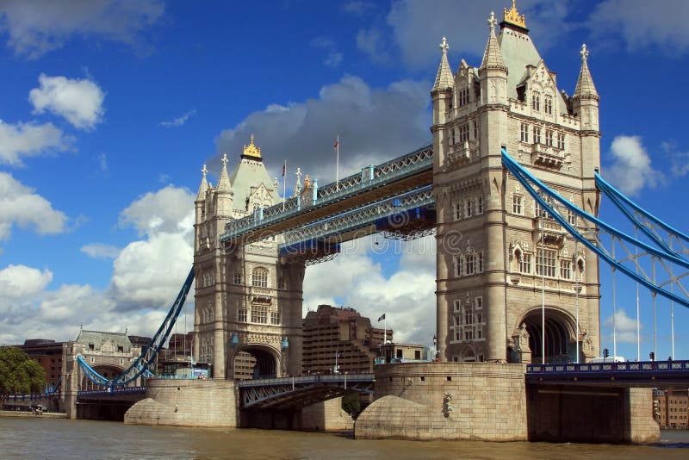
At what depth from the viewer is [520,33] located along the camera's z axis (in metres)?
76.6

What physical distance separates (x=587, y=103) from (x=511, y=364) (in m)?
23.1

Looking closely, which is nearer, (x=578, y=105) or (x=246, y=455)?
(x=246, y=455)

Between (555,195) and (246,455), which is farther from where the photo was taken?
(555,195)

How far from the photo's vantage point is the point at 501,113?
7006cm

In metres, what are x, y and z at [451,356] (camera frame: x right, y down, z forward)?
(7.87, 9.26, 71.75)

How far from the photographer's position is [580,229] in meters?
71.8

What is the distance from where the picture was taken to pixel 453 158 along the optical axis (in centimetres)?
7294

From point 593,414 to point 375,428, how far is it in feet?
52.3

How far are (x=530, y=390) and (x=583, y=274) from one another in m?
12.8

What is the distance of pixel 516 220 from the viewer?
70.3 m

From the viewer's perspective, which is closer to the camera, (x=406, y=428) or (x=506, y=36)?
(x=406, y=428)

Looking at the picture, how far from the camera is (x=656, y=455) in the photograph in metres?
55.1

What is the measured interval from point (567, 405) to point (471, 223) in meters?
14.6

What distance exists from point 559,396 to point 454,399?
8.66 m

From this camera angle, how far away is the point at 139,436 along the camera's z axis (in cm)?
7431

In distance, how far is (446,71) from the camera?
75812 millimetres

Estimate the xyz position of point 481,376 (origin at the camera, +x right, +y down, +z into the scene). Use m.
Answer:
(8.75, 9.30, 62.28)

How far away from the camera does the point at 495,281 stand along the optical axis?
68438 millimetres

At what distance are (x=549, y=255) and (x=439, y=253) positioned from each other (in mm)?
8092

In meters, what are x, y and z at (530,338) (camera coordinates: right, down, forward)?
(14.29, 8.28, 74.94)
